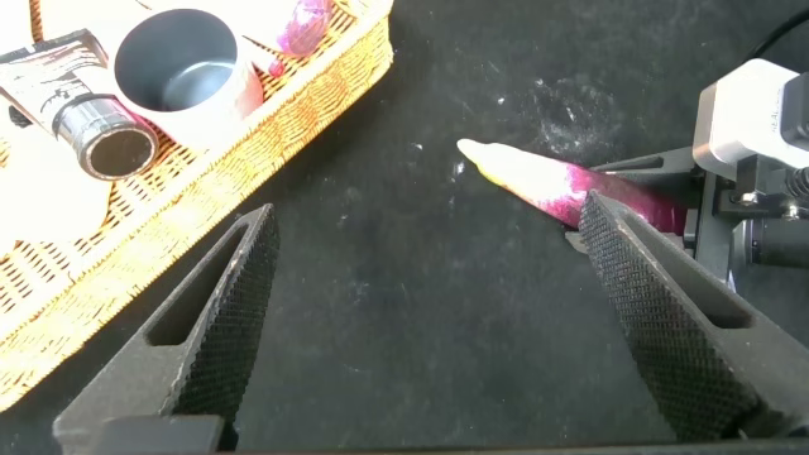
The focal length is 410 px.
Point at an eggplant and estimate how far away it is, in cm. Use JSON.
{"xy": [555, 187], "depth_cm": 27.6}
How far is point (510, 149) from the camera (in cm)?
29.9
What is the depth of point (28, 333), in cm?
23.2
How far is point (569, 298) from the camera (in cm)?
28.5
